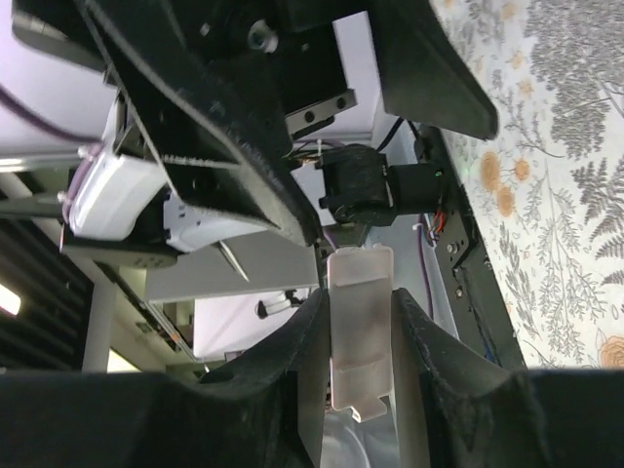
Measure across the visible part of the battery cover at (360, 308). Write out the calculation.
True size ≈ 6.0 cm
Edge pixels: (359, 247), (364, 420)
Apparent size = √((364 - 359)² + (420 - 247)²) = 173 px
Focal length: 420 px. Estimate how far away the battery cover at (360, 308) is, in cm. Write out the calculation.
Distance = focal length × true size / apparent size = 420 × 6.0 / 173 = 14.6 cm
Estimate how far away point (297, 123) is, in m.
0.212
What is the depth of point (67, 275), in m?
3.573
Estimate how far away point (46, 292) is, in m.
3.306
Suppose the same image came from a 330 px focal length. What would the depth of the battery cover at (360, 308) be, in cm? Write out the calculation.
Distance = focal length × true size / apparent size = 330 × 6.0 / 173 = 11.4 cm
